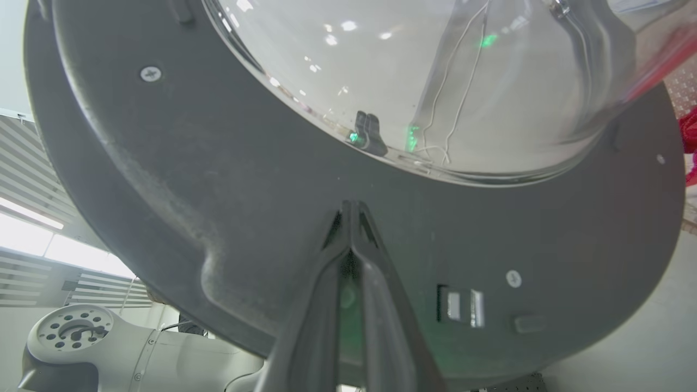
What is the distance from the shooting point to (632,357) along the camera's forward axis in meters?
0.38

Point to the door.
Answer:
(218, 179)

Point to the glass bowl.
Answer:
[436,81]

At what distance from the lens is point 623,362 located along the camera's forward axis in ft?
1.28
